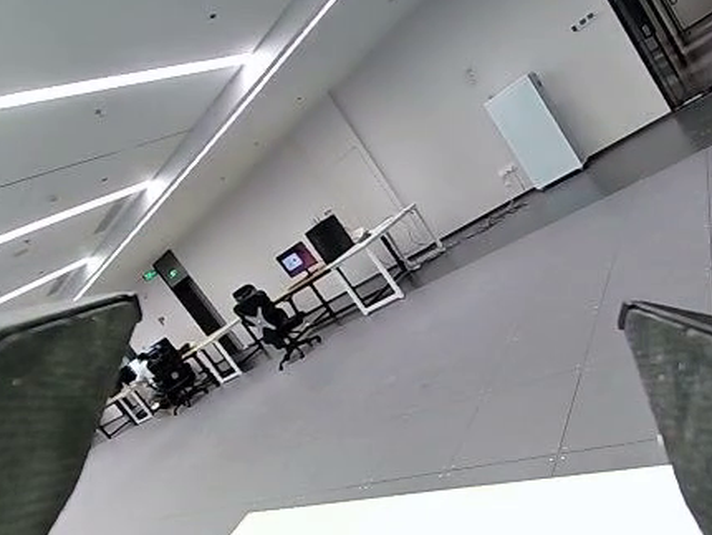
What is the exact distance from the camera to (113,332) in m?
0.09

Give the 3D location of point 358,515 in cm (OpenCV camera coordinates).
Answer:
(0.4, 31.0, 62.3)

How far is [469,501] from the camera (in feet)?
1.69

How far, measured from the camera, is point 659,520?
356 mm

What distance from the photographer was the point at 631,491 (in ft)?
1.29

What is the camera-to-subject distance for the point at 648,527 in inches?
14.04

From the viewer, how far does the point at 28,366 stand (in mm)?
68

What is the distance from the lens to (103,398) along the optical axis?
0.09 meters

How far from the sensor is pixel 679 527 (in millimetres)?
341

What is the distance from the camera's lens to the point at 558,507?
0.43 meters
